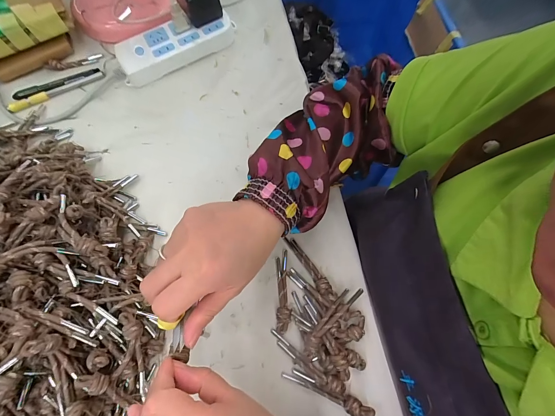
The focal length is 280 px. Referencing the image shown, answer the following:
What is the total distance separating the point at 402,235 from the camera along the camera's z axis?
27.8 cm

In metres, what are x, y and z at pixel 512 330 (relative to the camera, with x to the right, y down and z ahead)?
(0.165, 0.086, 0.197)

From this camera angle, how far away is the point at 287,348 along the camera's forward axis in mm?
296

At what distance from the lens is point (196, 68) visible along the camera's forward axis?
0.45m

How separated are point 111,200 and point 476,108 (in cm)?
40.9

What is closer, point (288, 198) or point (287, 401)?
point (288, 198)

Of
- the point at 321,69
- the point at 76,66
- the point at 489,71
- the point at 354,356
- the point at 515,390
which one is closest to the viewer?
the point at 515,390

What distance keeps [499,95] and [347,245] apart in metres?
0.20

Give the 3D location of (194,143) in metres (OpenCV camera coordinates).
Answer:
(-0.118, -0.091, 0.397)

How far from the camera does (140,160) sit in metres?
0.40

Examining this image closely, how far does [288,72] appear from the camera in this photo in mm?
432

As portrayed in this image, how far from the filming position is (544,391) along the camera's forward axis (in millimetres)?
162

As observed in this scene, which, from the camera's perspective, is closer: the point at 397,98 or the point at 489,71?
the point at 489,71

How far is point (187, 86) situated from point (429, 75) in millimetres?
335

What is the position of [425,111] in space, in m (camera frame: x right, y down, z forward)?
(0.139, -0.091, 0.263)

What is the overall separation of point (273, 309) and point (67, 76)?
1.596 feet

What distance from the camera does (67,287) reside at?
0.901 ft

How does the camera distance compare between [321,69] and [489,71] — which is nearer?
[489,71]

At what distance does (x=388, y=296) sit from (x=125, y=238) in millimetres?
315

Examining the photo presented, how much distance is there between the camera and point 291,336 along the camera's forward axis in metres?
0.30

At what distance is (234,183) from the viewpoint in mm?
378

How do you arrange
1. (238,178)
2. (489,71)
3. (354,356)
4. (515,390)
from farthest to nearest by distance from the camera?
(238,178)
(354,356)
(489,71)
(515,390)

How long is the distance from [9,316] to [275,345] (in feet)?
0.81
